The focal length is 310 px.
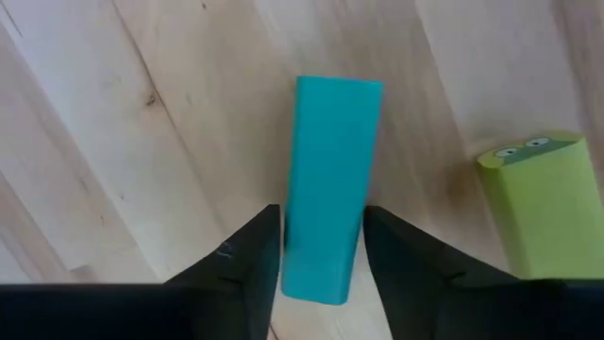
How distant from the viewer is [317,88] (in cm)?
8.1

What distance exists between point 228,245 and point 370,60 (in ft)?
0.21

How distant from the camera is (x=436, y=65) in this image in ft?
0.28

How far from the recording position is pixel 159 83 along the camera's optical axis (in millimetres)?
101

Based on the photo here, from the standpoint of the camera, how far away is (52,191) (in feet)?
0.40

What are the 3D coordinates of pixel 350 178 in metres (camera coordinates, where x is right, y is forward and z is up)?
(0.014, 0.086, -0.003)

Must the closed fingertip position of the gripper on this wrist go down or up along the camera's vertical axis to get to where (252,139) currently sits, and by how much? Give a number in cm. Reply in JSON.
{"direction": "up", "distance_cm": 2.8}

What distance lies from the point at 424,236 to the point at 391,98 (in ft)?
0.13

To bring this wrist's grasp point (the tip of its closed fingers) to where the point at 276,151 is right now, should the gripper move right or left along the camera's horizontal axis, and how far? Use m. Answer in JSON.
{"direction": "left", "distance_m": 0.018}

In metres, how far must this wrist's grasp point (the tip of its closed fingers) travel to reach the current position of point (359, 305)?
0.04

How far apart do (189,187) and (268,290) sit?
51mm

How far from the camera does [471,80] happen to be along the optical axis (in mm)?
85

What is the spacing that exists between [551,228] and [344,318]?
2.95 inches

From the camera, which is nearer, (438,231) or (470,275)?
(470,275)

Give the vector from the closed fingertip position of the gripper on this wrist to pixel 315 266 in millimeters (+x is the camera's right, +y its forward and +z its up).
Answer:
(-6, -15, -12)

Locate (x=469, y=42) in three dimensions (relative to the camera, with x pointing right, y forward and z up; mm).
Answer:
(46, 82, 34)

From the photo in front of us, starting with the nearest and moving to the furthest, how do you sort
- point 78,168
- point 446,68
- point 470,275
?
point 470,275, point 446,68, point 78,168

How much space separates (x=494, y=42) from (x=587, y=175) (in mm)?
40

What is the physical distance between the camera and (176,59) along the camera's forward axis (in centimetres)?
9.7

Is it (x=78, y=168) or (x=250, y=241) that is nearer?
(x=250, y=241)

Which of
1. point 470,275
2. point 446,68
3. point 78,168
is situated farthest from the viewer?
point 78,168

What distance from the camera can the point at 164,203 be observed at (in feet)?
0.38

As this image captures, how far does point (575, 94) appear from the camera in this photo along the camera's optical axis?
8.2 centimetres

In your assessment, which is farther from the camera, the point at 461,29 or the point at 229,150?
the point at 229,150

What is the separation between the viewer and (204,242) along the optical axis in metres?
0.12

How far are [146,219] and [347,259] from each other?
7.9 centimetres

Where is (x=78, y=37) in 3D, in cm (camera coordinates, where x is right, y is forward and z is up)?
(-7.3, 10.1, 4.3)
